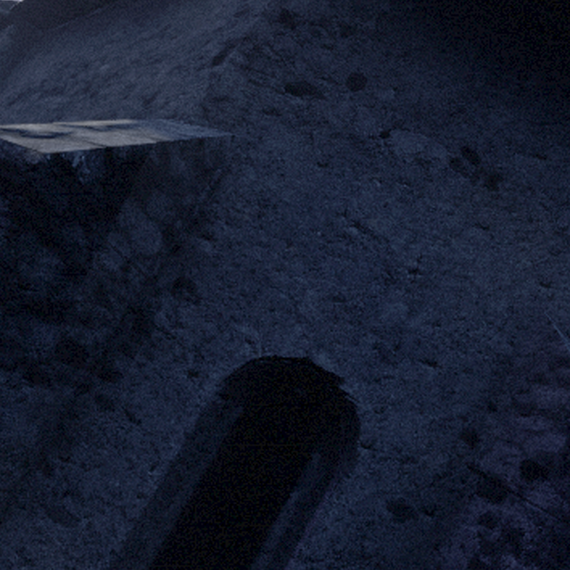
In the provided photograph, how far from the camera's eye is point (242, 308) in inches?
140

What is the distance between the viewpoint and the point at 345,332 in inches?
140

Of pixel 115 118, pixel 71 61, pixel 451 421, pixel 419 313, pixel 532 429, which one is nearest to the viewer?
pixel 532 429

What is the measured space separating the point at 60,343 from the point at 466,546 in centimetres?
271

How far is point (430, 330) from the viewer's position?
3.60m

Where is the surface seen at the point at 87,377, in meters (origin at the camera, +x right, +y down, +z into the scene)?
(-1.33, 0.63, 3.34)

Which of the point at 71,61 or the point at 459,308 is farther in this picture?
the point at 71,61

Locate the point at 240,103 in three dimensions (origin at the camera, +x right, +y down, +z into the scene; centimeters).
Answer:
(-34, -131, 408)

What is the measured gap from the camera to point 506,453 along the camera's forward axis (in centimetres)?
315

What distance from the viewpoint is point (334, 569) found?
3.05 metres

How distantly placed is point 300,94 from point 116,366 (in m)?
2.43

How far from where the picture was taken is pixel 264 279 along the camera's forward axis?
3.64 metres

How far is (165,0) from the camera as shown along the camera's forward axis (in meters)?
5.93

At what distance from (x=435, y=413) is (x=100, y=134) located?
2.73 m

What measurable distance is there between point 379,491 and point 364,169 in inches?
89.8

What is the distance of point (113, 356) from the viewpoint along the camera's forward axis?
134 inches

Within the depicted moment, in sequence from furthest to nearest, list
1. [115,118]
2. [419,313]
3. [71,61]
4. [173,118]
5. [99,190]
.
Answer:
[71,61] → [115,118] → [173,118] → [419,313] → [99,190]

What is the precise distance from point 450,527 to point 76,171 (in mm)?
3016

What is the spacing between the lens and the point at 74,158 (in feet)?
8.78

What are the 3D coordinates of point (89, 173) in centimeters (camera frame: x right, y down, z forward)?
(-104, -57, 278)

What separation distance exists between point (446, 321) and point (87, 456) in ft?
8.49

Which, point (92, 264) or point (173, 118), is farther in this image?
point (173, 118)

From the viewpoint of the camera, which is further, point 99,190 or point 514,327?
point 514,327
